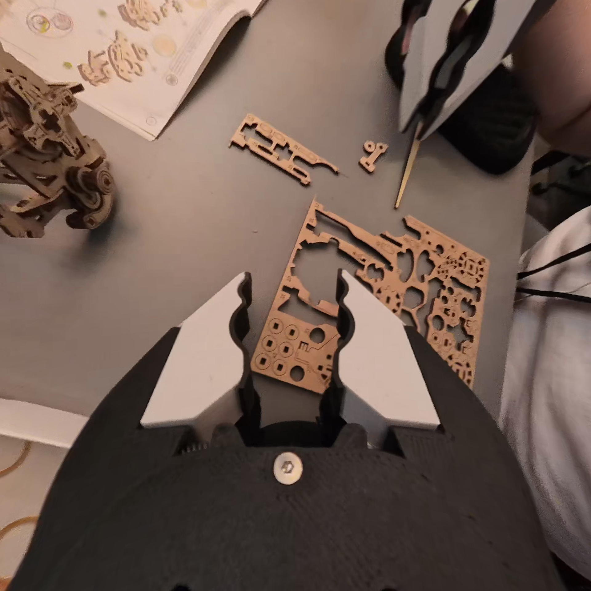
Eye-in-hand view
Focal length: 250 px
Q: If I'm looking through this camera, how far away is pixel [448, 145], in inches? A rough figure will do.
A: 10 in.
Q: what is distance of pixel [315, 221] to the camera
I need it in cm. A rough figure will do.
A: 19 cm.
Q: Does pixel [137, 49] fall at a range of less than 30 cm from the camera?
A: Yes.
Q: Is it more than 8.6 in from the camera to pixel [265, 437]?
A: No.
